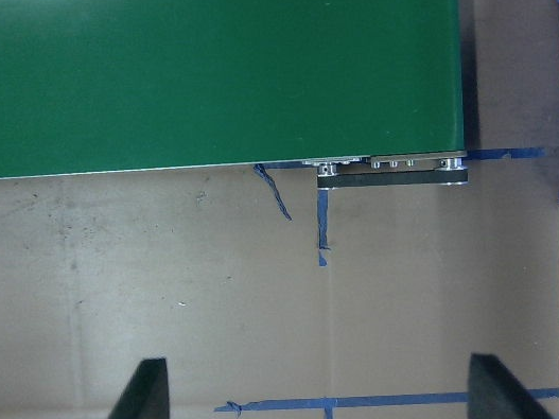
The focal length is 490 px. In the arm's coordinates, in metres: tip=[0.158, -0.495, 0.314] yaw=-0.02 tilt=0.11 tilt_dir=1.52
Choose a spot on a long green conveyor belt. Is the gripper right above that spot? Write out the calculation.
Long green conveyor belt: pixel (320, 63)
Going straight down, the gripper lands at: (291, 249)
Gap right in the image ≈ 0.025 m
Gap up in the image ≈ 0.160 m
Image right, in the arm's axes = (cos(yaw), sin(yaw)) = (cos(-0.02), sin(-0.02)) = (1.000, -0.020)
Image up, in the arm's axes = (-sin(yaw), cos(yaw)) = (0.020, 1.000)
Move = gap right × image right + gap up × image up = 0.025 × (1.000, -0.020) + 0.160 × (0.020, 1.000) = (0.028, 0.160) m
New position = tip + move = (0.158, -0.495) + (0.028, 0.160) = (0.186, -0.335) m
Distance to move = √(0.028² + 0.160²) = 0.162 m
Lined up (within 0.02 m)? 0.162 ≥ 0.02, so no
